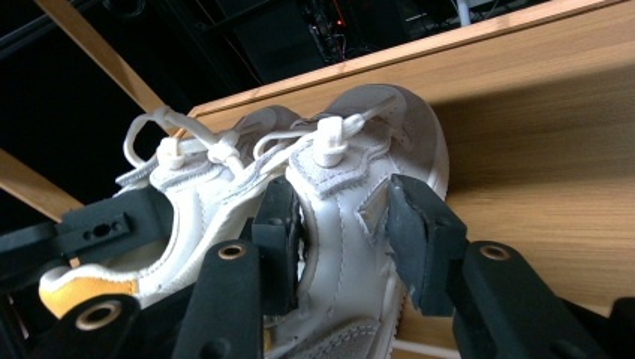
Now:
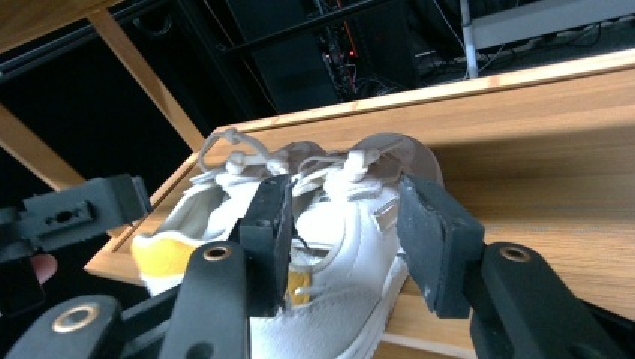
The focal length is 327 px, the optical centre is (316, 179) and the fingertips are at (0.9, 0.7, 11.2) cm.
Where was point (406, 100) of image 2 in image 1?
[402, 55]
